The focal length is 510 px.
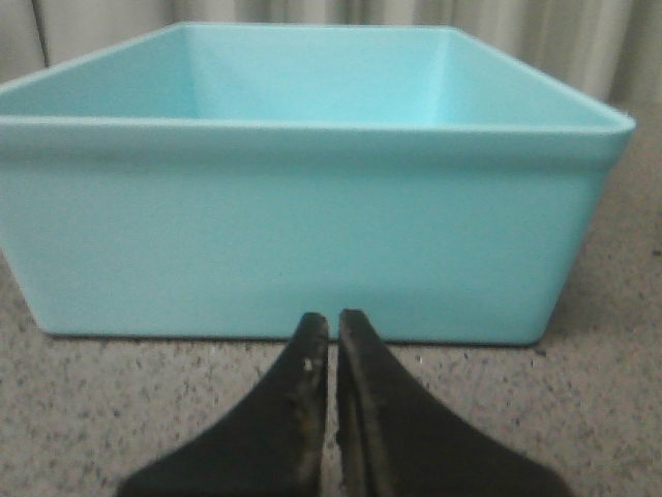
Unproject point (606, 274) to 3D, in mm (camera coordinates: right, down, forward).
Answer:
(154, 26, 289)

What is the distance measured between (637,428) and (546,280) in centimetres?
6.4

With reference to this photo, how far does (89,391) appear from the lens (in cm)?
19.7

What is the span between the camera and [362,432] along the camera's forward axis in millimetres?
65

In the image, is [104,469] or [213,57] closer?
[104,469]

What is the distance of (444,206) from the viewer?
0.185 metres

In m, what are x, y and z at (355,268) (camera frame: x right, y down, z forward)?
(0.009, 0.016, 0.200)

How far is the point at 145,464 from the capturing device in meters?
0.173

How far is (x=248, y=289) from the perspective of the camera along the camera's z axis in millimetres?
206

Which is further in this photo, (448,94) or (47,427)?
(448,94)

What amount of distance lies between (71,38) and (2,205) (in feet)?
1.607

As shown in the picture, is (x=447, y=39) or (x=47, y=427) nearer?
(x=47, y=427)

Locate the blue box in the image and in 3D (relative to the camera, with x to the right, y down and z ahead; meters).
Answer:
(311, 238), at (-0.008, 0.004, 0.193)

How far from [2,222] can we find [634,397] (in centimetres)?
25.5

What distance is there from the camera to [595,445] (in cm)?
18.6

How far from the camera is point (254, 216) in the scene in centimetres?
18.8

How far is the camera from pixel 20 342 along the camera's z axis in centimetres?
21.8

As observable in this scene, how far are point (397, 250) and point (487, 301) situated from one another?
4.6cm
